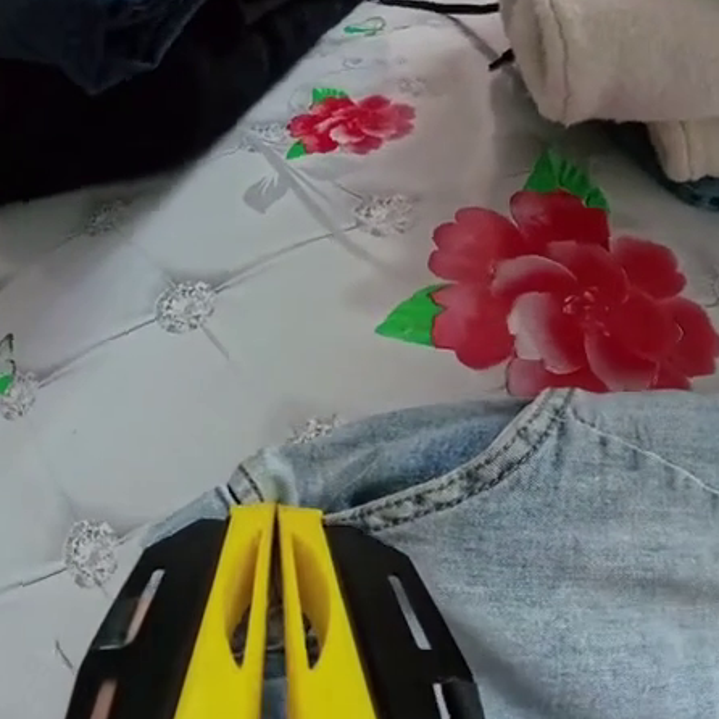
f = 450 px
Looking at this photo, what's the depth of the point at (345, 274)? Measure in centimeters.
21.0 cm.
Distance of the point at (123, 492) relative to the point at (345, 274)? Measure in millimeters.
137 mm.
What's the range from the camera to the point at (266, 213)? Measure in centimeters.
23.6 cm.
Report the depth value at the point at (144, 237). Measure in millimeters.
243 mm.
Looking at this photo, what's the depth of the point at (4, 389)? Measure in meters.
0.207 m.
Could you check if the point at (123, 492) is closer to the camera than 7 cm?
No.
